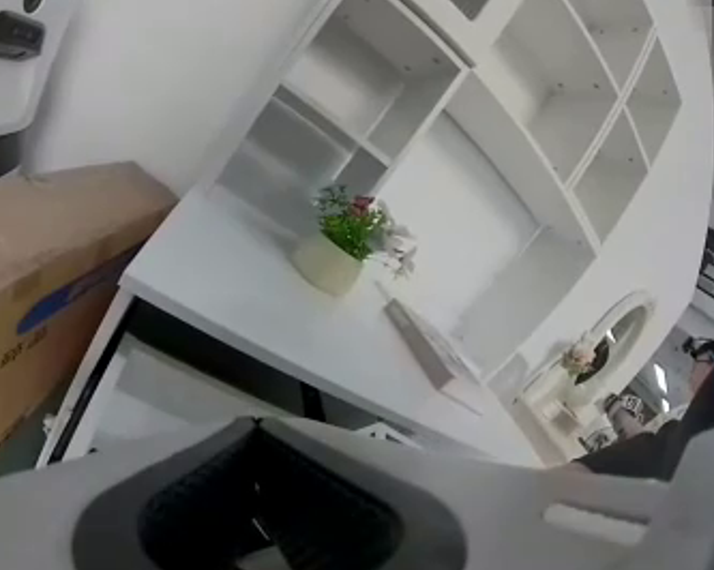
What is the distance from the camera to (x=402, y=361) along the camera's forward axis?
59.0cm

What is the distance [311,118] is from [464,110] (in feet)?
1.30

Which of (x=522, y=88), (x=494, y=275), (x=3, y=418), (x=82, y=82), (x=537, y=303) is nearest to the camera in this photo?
(x=3, y=418)

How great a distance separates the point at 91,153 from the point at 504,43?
1.18 meters

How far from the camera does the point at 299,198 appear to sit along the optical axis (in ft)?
2.78

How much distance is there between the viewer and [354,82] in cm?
74.6

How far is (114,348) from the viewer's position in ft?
1.02

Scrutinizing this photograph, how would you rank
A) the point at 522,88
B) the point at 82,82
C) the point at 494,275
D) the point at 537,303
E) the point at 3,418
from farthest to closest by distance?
the point at 494,275 > the point at 537,303 > the point at 522,88 > the point at 82,82 > the point at 3,418

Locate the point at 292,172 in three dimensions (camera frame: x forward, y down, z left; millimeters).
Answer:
(812, -298, 160)

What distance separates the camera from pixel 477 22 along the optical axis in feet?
1.73

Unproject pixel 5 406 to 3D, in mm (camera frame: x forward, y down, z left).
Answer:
(308, 218, 544)

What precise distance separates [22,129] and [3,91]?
0.18 meters

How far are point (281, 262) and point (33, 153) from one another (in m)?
0.77

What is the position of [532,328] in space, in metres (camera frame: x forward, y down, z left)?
(1.010, 0.137, -0.548)

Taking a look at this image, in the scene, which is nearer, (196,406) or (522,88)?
(196,406)

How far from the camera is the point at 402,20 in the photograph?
52.1 cm

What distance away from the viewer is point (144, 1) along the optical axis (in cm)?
48.2

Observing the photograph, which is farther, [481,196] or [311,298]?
[481,196]

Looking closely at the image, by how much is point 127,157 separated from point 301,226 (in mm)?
503

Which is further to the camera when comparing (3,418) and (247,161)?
(247,161)

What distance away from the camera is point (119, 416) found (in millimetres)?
300

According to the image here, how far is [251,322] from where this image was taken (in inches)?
12.67

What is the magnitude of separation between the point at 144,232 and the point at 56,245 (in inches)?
10.37
